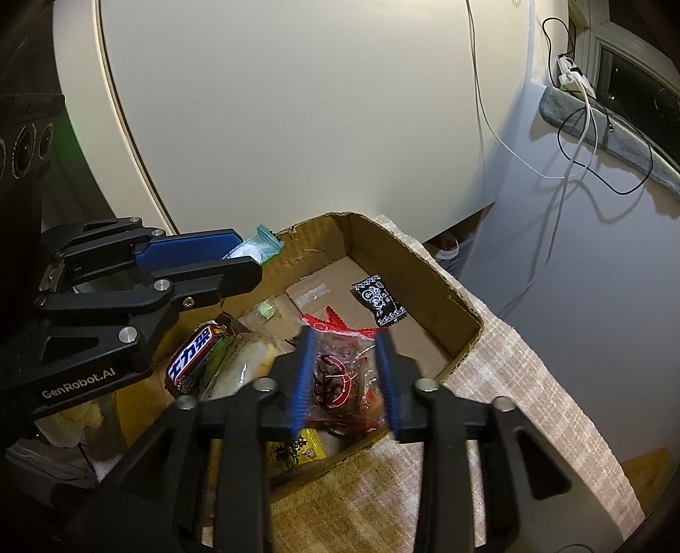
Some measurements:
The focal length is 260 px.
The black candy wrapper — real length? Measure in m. 0.050 m
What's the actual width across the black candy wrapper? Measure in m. 0.023 m
